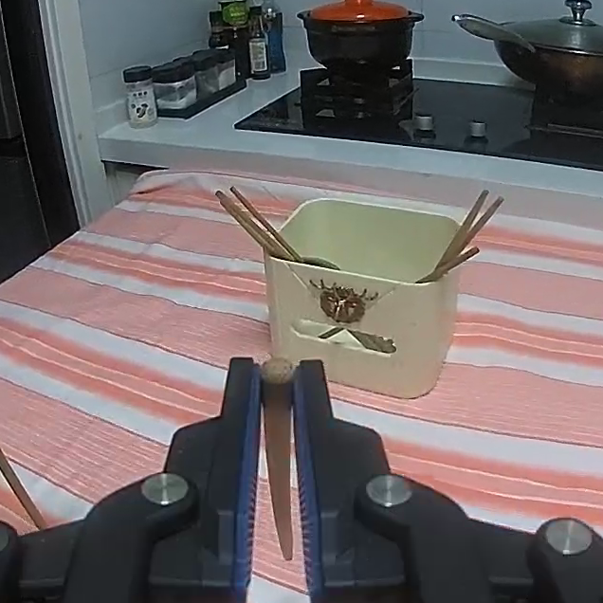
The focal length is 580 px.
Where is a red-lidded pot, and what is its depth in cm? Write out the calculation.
Pixel: (358, 32)
Edges: (305, 29), (412, 29)
Span in the image = 412 - 305 = 107 px
True span ~ 20.1 cm
Depth = focal length * true span / span in the image = 580 * 20.1 / 107 = 109.0 cm
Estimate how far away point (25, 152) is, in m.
1.097
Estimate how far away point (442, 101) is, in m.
1.096
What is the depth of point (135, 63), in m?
1.124
